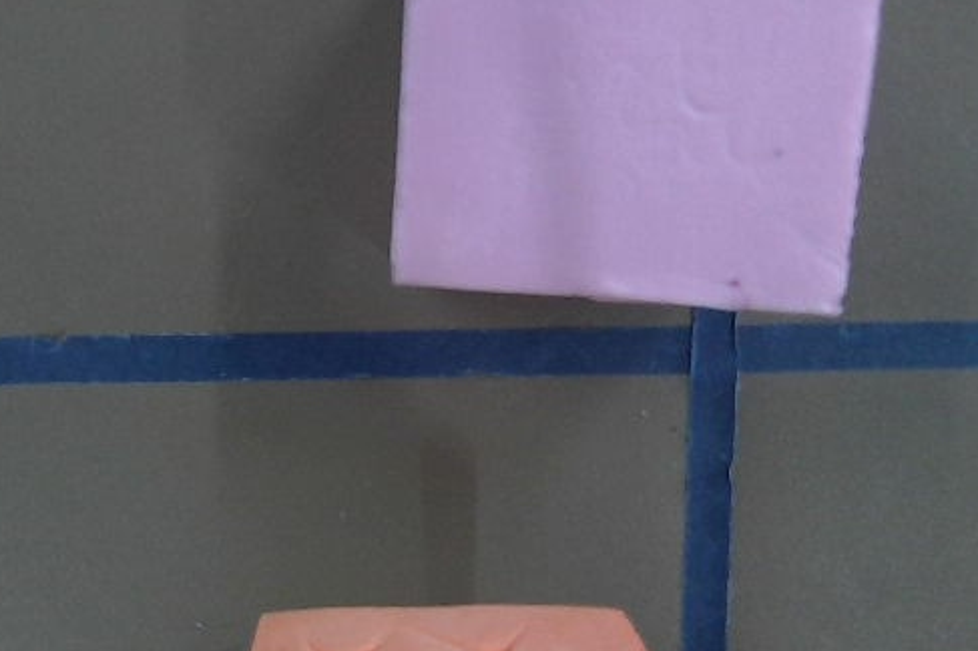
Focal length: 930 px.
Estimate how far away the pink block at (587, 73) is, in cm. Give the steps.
Real span: about 6.2 cm
Endpoints: (403, 63), (868, 89)
Span in the image = sqrt((868 - 403)^2 + (89 - 63)^2) = 466 px
Depth = focal length * real span / span in the image = 930 * 6.2 / 466 = 12.4 cm
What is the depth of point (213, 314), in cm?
18.6
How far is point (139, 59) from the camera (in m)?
0.178
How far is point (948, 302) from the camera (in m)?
0.188
